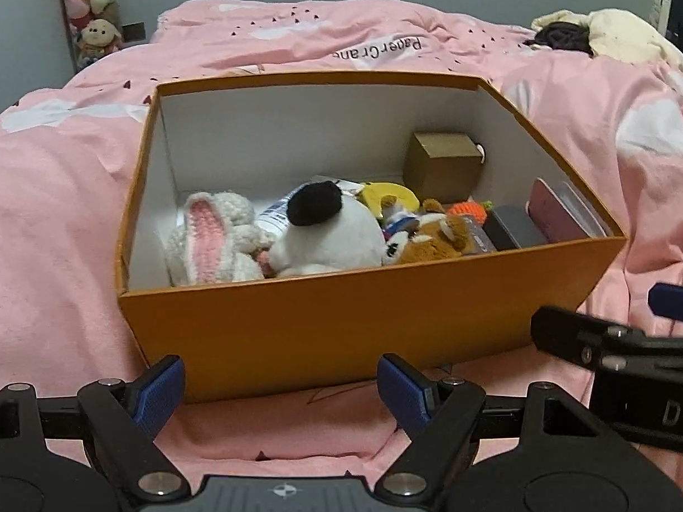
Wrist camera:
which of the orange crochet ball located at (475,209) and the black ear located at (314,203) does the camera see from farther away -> orange crochet ball
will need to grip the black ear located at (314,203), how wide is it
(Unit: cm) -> 3.4
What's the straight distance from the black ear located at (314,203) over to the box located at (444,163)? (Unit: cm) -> 17.2
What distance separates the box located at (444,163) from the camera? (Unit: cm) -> 34.4
